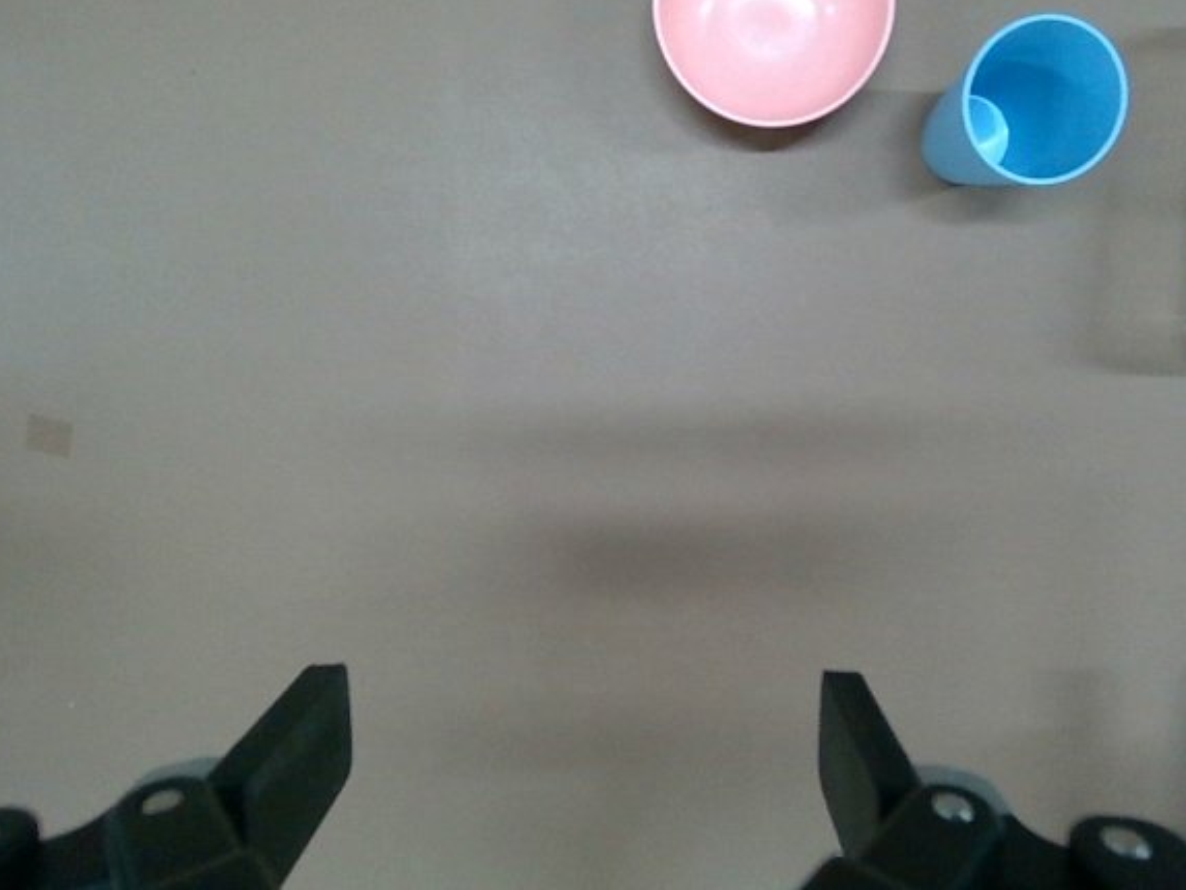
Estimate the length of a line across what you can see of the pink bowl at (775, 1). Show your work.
Actual size ≈ 13.4 cm
Edge pixels: (655, 11), (893, 11)
Size in the image = 893 − 655 = 238 px
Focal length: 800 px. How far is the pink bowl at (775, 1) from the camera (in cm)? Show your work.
Distance from the camera = focal length × actual size ÷ size in the image = 800 × 13.4 ÷ 238 = 45.0 cm
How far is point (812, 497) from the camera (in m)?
0.534
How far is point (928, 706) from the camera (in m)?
0.553
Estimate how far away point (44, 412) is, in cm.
53.3
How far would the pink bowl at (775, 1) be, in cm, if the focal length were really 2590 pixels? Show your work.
Distance from the camera = focal length × actual size ÷ size in the image = 2590 × 13.4 ÷ 238 = 145.8 cm
